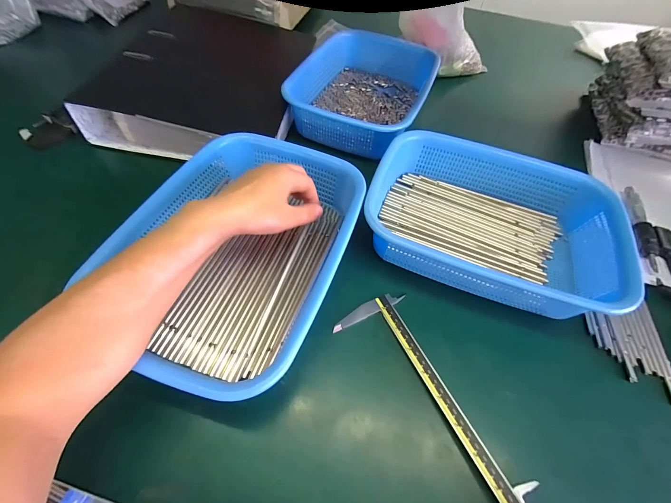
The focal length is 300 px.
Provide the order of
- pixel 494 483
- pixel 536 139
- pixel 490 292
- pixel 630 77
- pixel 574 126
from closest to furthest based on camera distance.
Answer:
pixel 494 483, pixel 490 292, pixel 630 77, pixel 574 126, pixel 536 139

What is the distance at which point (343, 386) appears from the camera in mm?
298

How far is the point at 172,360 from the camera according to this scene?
27.5 cm

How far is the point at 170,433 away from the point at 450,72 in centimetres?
73.0

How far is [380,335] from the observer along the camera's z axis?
0.324m

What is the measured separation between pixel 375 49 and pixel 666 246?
1.794 ft

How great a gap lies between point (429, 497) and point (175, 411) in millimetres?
229

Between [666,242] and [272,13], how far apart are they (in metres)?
0.744

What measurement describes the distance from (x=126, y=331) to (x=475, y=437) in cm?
29.9

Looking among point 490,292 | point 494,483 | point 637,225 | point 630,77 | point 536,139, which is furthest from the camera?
point 536,139

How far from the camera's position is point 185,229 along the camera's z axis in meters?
0.241

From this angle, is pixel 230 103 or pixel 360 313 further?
pixel 230 103

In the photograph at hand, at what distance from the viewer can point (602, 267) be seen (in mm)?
338

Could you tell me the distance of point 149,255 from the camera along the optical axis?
0.225m

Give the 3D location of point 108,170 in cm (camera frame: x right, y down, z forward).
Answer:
(-38.0, -13.6, 50.4)

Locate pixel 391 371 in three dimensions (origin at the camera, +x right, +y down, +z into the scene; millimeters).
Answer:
(57, 122, 305)

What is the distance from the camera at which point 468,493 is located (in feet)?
0.820

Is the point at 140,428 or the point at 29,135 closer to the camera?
the point at 140,428

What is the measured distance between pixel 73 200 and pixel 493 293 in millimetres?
746

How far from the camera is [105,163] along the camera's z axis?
0.496 m

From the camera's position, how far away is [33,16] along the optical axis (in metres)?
0.590

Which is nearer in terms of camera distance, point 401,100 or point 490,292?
point 490,292

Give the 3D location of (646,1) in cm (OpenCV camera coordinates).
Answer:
(117.4, -94.4, 113.6)
